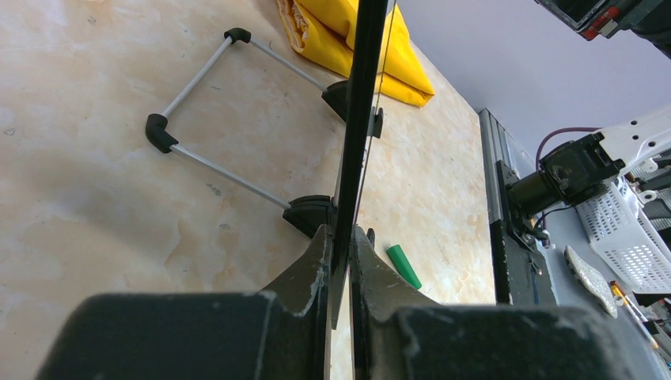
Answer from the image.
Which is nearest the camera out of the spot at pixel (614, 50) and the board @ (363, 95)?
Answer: The board @ (363, 95).
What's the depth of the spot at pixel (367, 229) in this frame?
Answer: 29.8 cm.
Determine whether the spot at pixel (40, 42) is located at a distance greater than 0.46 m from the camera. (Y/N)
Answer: N.
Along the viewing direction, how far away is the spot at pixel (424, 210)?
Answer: 38.0 cm.
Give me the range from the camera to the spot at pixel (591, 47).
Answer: 68.5 cm.
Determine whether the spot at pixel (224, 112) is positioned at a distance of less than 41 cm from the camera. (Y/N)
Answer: Y.
